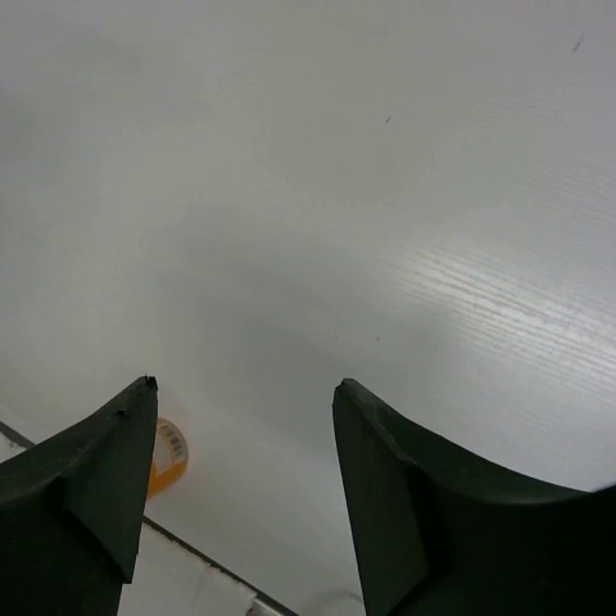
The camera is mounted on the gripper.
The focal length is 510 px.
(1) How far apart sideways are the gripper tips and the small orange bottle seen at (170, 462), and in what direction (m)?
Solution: left 0.066
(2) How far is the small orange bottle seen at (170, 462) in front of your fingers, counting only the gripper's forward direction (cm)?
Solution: 9.9
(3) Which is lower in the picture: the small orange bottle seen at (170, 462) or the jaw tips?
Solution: the small orange bottle seen at (170, 462)
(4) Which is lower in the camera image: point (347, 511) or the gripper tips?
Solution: point (347, 511)
